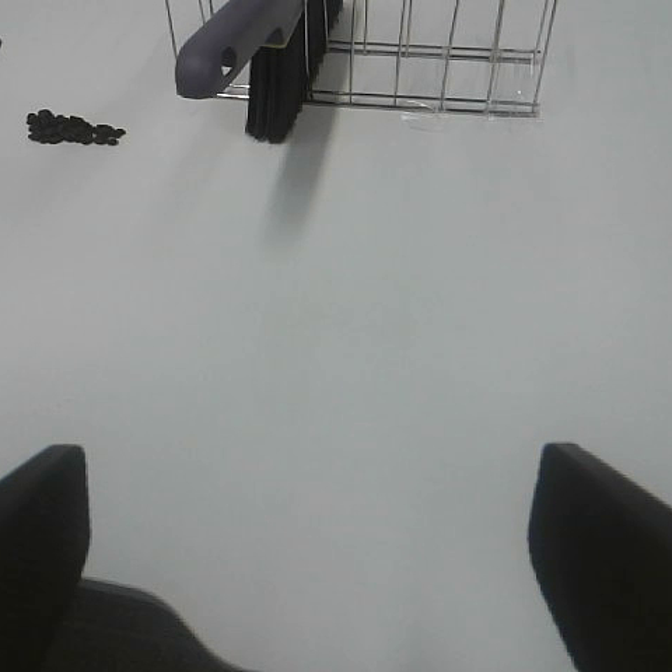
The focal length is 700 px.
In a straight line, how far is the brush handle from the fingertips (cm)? 31.9 cm.
